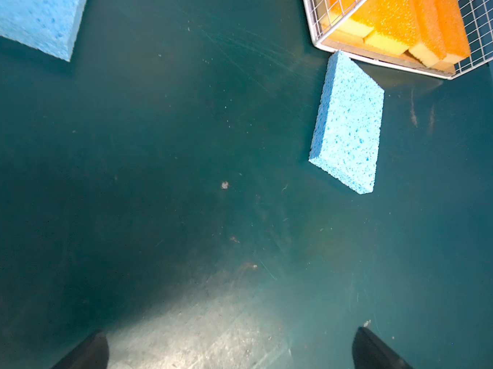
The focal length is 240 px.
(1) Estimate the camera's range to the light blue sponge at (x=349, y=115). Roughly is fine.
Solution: 24 centimeters
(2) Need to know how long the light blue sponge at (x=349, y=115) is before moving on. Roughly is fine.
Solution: 12 centimeters
